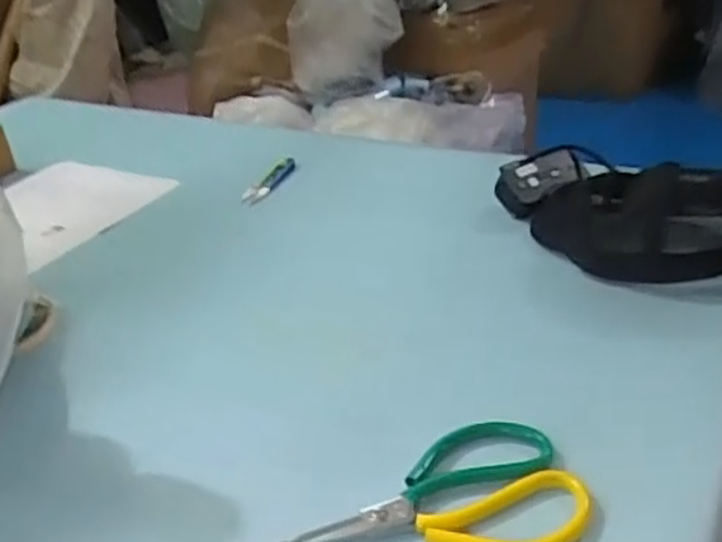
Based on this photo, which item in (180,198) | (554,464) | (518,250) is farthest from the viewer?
(180,198)

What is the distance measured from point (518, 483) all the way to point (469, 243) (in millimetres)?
362

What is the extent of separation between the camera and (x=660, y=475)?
605mm

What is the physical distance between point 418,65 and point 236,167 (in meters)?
0.709

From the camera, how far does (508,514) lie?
0.452 metres

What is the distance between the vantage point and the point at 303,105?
6.039 feet

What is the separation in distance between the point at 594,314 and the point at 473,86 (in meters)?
1.370

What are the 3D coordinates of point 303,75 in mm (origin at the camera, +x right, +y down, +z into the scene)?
(-133, -452, 1791)

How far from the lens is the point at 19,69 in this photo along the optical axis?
1.946 metres

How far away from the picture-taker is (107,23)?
1866mm

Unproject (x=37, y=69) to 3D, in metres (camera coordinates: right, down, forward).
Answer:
(-0.805, -0.500, 1.935)

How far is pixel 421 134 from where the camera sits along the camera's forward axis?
5.523 ft

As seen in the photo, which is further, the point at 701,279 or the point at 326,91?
the point at 326,91

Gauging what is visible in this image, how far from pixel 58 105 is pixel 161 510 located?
3.290 feet

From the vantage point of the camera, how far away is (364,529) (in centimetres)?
44.3

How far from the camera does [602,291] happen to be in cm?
65.4

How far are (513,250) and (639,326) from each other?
6.22 inches

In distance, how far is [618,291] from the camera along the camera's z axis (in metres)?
0.647

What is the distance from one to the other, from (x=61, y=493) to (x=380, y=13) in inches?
60.77

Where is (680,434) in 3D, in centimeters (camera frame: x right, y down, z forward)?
(26.0, 13.3, 60.2)

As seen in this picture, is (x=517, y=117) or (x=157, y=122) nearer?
(x=157, y=122)

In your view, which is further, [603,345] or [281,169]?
[281,169]

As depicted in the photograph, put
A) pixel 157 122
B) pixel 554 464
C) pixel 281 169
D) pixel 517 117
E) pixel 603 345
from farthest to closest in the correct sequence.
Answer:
1. pixel 517 117
2. pixel 157 122
3. pixel 281 169
4. pixel 603 345
5. pixel 554 464
